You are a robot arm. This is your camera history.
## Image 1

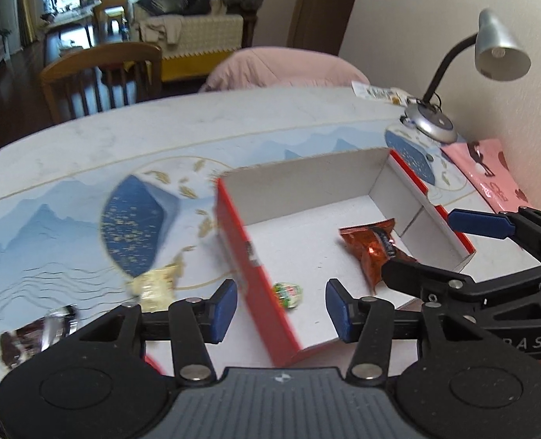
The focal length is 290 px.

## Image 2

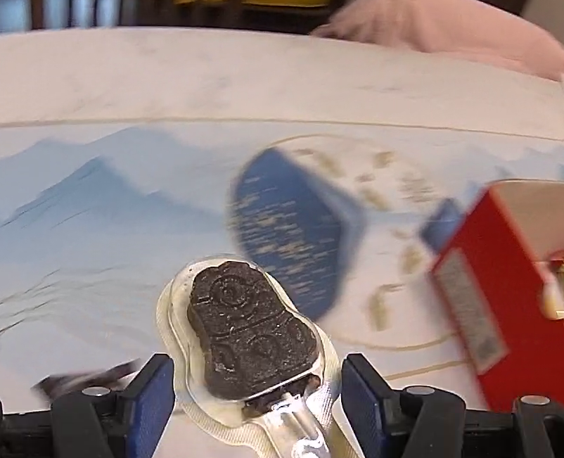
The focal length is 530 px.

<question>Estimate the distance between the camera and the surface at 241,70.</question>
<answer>23.1 inches.</answer>
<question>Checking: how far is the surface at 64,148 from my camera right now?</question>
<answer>17.3 inches.</answer>
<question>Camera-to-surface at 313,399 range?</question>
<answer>5.6 inches.</answer>
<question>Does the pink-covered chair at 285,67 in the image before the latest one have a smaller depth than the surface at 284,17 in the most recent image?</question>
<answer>Yes.</answer>
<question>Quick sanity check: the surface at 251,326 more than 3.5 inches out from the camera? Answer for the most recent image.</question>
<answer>Yes.</answer>
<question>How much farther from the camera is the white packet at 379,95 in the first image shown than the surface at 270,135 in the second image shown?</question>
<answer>10.1 inches.</answer>
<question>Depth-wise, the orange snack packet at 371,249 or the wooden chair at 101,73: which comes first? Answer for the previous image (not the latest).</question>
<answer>The orange snack packet.</answer>
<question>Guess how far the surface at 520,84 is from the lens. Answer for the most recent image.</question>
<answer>30.9 inches.</answer>
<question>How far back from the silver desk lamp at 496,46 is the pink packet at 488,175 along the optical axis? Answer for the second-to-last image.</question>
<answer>10.1 inches.</answer>
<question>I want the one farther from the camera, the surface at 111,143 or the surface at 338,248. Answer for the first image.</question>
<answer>The surface at 111,143.</answer>
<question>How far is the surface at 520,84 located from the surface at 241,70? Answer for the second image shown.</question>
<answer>19.1 inches.</answer>
